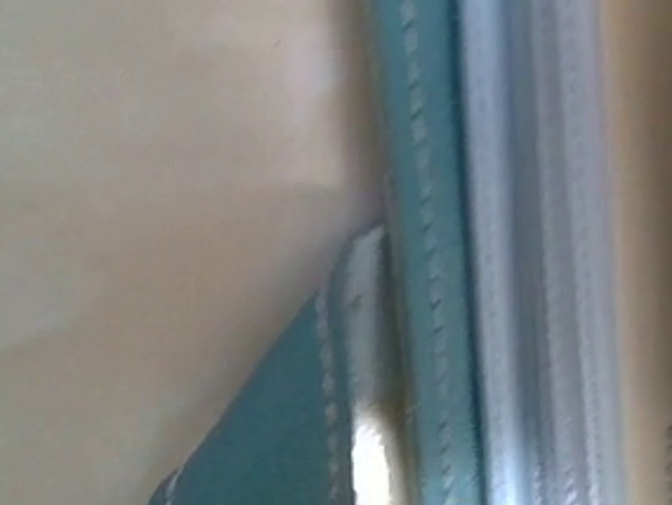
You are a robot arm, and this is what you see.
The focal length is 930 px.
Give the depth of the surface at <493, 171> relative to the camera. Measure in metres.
0.082 metres
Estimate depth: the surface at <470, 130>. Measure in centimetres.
8.1 centimetres
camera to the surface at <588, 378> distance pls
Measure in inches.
3.5 inches
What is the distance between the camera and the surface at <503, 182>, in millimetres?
83 millimetres
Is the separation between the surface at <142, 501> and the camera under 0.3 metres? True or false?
true
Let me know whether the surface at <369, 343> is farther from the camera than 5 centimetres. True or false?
true
